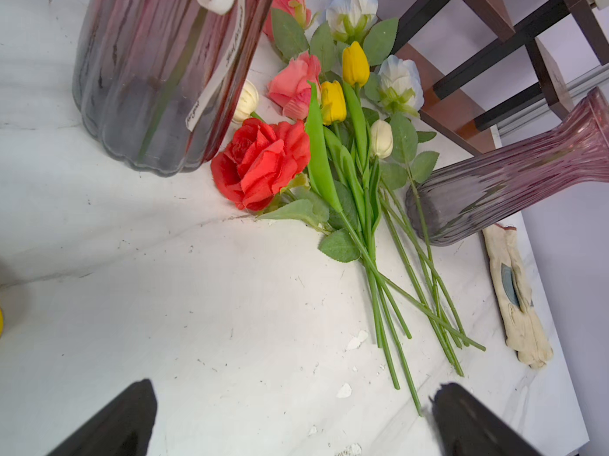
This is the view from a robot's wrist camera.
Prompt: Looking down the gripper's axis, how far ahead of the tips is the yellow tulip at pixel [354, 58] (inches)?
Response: 13.4 in or so.

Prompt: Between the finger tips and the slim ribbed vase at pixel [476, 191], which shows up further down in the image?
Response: In the image, the finger tips appear further down.

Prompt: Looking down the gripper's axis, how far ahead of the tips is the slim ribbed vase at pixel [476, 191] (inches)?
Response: 11.0 in or so.

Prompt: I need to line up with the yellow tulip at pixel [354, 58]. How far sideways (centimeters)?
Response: It's 6.6 cm to the right.

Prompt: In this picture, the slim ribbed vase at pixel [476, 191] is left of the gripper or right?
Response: My answer: right.

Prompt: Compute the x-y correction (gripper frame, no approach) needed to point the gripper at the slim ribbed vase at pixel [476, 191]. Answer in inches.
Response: Move 8.5 in to the right and 1.2 in down.

